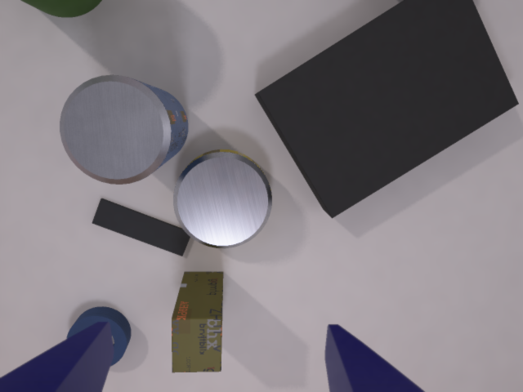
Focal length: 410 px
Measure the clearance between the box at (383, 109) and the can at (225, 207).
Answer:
3.0 cm
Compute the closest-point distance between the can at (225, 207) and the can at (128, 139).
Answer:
1.4 cm
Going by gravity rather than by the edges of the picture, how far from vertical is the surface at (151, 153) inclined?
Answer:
90°
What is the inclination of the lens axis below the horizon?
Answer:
78°
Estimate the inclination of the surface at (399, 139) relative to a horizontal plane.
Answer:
0°
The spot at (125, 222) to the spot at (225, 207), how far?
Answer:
9.9 cm
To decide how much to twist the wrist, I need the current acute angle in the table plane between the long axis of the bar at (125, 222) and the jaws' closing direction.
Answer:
22°
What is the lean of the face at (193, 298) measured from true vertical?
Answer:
0°
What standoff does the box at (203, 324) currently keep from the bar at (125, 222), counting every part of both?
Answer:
1.6 cm
